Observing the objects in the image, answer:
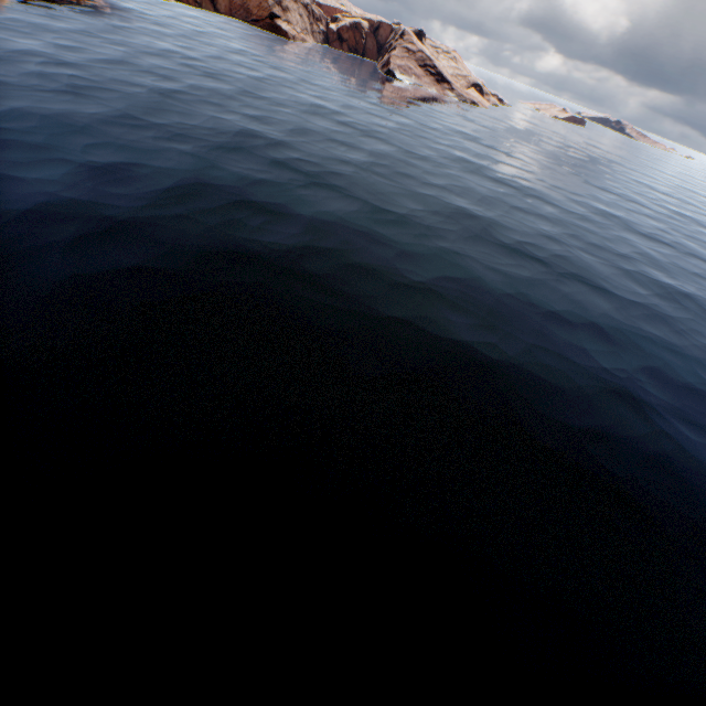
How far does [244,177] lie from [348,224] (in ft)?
26.6

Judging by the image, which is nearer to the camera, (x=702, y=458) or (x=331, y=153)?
(x=702, y=458)

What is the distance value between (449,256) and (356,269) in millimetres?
7962

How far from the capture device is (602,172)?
71312 millimetres

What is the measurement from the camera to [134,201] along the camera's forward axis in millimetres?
18547

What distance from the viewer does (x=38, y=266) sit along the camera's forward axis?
1362 cm

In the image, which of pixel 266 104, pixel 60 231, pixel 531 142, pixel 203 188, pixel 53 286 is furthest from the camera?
pixel 531 142

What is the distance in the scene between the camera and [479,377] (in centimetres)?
1582

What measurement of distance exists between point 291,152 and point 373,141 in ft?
47.5

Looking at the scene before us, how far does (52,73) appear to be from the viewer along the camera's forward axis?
2867 cm

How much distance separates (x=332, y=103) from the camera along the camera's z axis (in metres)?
49.5

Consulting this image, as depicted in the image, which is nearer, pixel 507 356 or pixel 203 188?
pixel 507 356

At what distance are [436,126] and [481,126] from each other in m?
20.6

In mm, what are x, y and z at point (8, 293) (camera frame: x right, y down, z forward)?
(-12077, -2068, 12367)

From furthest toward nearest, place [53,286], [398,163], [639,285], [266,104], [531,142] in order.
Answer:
[531,142] → [266,104] → [398,163] → [639,285] → [53,286]

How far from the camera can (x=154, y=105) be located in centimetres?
2977

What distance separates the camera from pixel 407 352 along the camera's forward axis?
15797 mm

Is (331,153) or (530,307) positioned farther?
(331,153)

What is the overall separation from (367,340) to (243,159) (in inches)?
783

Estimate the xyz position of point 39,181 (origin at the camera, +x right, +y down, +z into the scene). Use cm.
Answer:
(-1561, -853, 1756)

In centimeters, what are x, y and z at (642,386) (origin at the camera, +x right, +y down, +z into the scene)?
(1551, 180, 1891)

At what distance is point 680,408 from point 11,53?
5454cm

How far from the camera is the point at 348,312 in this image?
16.7 meters
